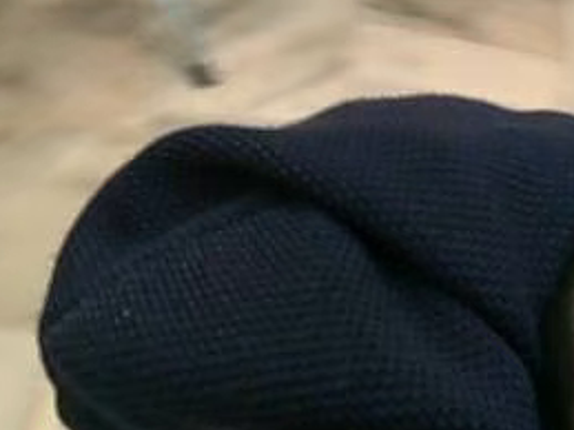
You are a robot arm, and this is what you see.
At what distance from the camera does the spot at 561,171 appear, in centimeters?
6.9 centimeters
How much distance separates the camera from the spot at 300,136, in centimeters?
7.2 centimeters
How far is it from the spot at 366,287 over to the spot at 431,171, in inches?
0.4 inches
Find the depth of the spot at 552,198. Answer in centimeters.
6.7 centimeters
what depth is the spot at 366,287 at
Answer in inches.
2.5 inches
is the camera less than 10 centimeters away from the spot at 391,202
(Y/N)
Y
